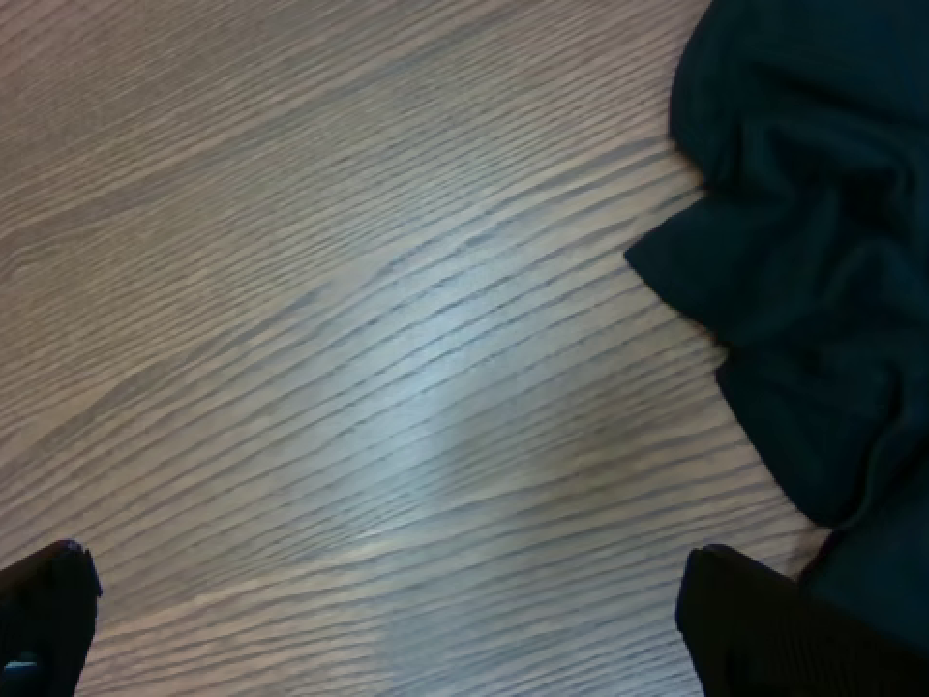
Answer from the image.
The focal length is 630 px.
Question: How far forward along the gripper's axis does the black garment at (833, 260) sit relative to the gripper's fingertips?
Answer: 166 mm

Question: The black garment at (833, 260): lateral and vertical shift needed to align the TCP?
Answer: right by 174 mm / up by 0 mm

